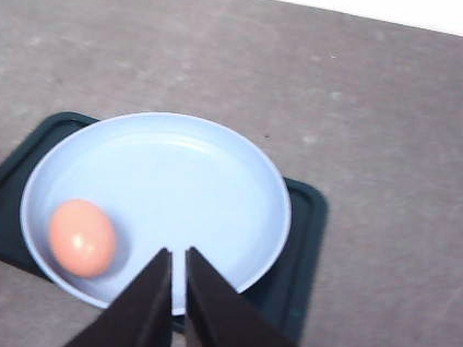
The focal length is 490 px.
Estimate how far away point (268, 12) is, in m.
0.665
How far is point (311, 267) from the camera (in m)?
0.363
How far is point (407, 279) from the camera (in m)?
0.367
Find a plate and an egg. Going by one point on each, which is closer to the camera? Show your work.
Plate: at (178, 182), depth ≈ 41.3 cm
Egg: at (81, 231), depth ≈ 33.0 cm
Comparison: 33.0 < 41.3
Closer to the camera: egg
